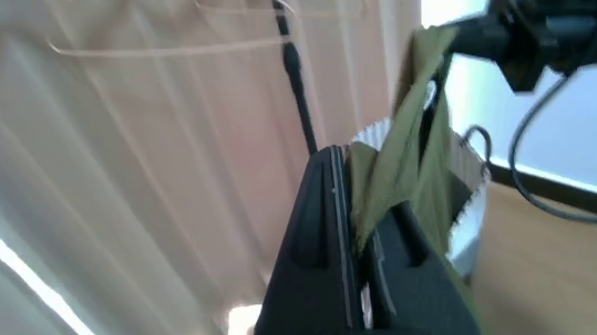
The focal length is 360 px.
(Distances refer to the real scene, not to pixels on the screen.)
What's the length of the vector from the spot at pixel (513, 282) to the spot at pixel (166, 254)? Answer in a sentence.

As the crow flies, the spot at pixel (513, 282) to the spot at pixel (166, 254) is 961 mm.

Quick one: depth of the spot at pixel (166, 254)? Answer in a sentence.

The distance from the camera to the spot at pixel (166, 254) is 823 mm.

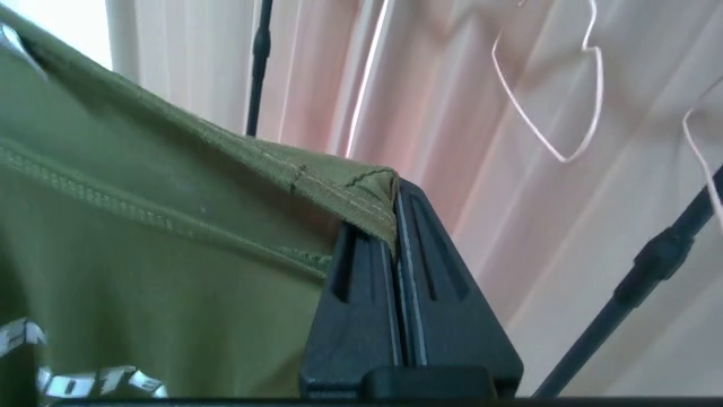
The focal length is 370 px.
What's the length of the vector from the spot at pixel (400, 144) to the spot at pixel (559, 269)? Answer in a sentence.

As the crow flies, the spot at pixel (400, 144) to the spot at pixel (559, 269) is 352 mm.

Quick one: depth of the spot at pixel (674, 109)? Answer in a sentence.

The distance from the camera to the spot at pixel (674, 109) is 463 mm.

